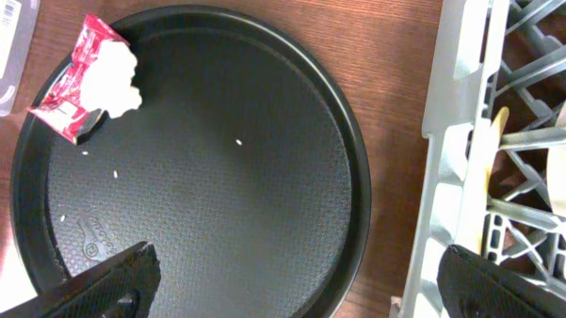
How far do I need to slide sideways to line up with the red wrapper in inches? Number only. Use signs: + is right.
-9.1

Relative to the TCP, is the white tissue scrap at column 109, row 93 off to the right?
No

In the direction the gripper is pointing, how far off is the white tissue scrap at column 109, row 93 in inches? Number only.
8.3

In the direction the gripper is pointing, how far off is the red wrapper in inches? Number only.
8.6

